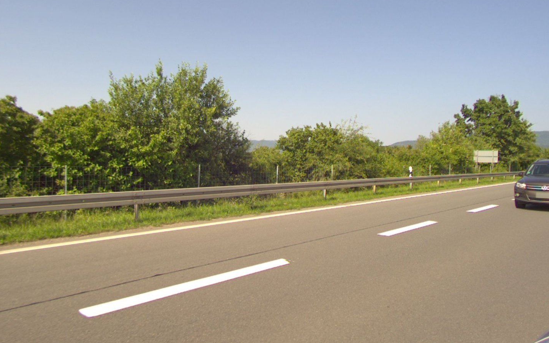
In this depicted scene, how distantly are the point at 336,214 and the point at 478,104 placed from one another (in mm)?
43057

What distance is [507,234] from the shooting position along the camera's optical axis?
8450 mm

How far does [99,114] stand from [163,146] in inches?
88.9

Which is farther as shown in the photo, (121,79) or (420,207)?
(420,207)

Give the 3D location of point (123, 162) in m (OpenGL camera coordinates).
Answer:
(-4.52, 0.25, -11.01)

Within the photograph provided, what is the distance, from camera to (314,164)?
64.2ft

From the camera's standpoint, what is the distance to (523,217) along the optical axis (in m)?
11.3

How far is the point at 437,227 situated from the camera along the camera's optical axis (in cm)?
927

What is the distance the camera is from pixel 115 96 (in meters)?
11.3

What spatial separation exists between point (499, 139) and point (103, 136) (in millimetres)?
45354

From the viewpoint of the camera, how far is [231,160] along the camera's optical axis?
1566cm

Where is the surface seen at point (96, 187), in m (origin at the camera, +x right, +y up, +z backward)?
(-4.96, -0.43, -10.17)

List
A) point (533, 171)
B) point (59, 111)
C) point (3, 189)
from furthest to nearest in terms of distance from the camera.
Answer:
1. point (533, 171)
2. point (59, 111)
3. point (3, 189)

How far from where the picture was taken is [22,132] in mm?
10056

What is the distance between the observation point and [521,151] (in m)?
45.9

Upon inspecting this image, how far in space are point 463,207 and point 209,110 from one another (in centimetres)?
925

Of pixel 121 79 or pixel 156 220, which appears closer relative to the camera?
pixel 156 220

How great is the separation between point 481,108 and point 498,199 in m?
34.9

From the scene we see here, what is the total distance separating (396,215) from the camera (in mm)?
11263

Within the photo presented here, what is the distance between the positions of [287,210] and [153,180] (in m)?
4.35

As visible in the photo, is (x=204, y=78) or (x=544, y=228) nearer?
(x=544, y=228)

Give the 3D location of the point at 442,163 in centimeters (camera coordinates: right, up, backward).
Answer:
(1275, 66, -3040)

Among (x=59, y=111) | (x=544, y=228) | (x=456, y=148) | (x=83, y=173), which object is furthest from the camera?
(x=456, y=148)
